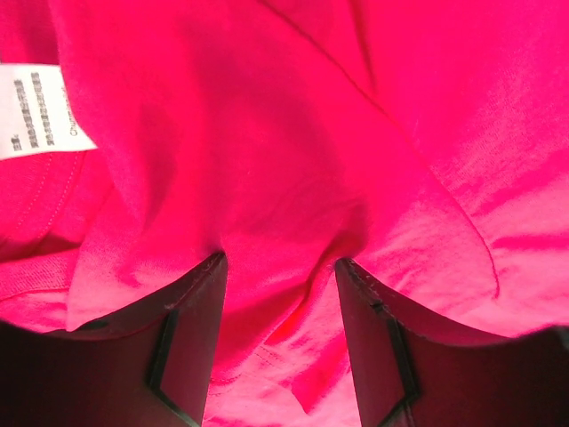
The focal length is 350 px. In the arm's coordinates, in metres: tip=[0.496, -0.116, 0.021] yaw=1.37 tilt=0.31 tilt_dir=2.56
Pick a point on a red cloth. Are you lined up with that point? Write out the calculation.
Red cloth: at (289, 135)
Spot straight below the gripper: (281, 261)
Offset right in the picture ≈ 0.002 m
Offset up in the picture ≈ 0.056 m
Picture right, in the arm's axes = (cos(yaw), sin(yaw)) = (cos(1.37), sin(1.37)) = (0.199, 0.980)
Picture up, in the arm's axes = (-sin(yaw), cos(yaw)) = (-0.980, 0.199)
Move = offset right × picture right + offset up × picture up = 0.002 × (0.199, 0.980) + 0.056 × (-0.980, 0.199) = (-0.054, 0.013) m
Goal = tip + move = (0.496, -0.116) + (-0.054, 0.013) = (0.442, -0.103) m
Distance to move = √((-0.054)² + 0.013²) = 0.056 m
Lined up (within 0.02 m)? 0.056 ≥ 0.02, so no
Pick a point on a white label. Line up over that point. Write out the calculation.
White label: at (38, 124)
Spot straight below the gripper: (281, 261)
Offset right in the picture ≈ -0.075 m
Offset up in the picture ≈ 0.063 m
Picture right, in the arm's axes = (cos(yaw), sin(yaw)) = (cos(1.37), sin(1.37)) = (0.199, 0.980)
Picture up, in the arm's axes = (-sin(yaw), cos(yaw)) = (-0.980, 0.199)
Move = offset right × picture right + offset up × picture up = -0.075 × (0.199, 0.980) + 0.063 × (-0.980, 0.199) = (-0.077, -0.061) m
Goal = tip + move = (0.496, -0.116) + (-0.077, -0.061) = (0.419, -0.177) m
Distance to move = √((-0.077)² + (-0.061)²) = 0.098 m
Already lined up (within 0.02 m)? 0.098 ≥ 0.02, so no
